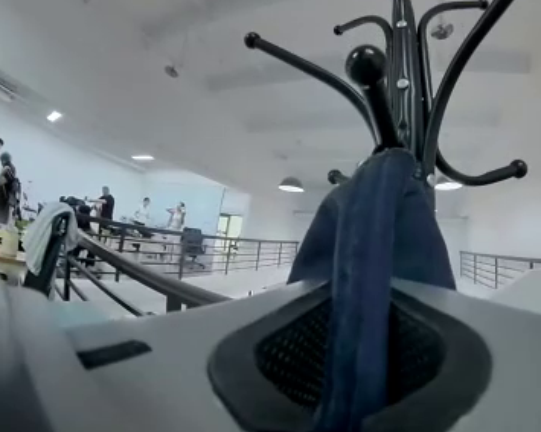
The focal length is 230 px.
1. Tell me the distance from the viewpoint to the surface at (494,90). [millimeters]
2049 millimeters.
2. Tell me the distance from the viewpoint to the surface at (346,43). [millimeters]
2394 millimeters.
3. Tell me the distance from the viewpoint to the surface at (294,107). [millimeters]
4204 millimeters.
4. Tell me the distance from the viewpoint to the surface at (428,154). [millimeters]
176 millimeters.
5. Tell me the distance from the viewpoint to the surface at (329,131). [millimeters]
4763 millimeters.
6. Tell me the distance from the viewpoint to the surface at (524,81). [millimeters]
1600 millimeters.
